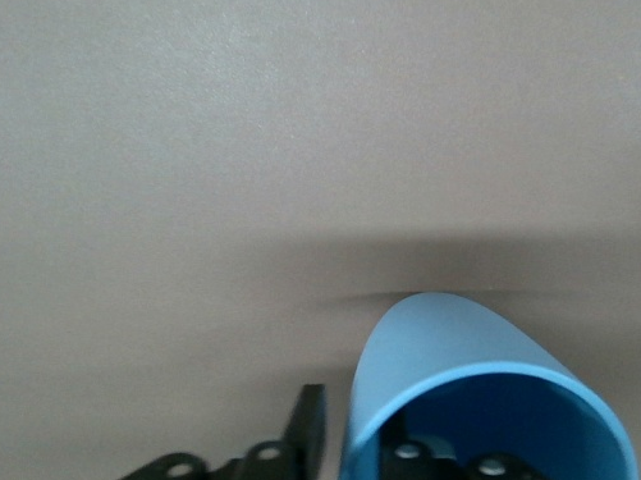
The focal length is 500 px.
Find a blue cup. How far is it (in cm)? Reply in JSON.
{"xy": [475, 387], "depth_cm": 22.0}
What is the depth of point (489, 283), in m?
0.232
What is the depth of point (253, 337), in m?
0.230
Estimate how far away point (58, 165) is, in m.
0.214
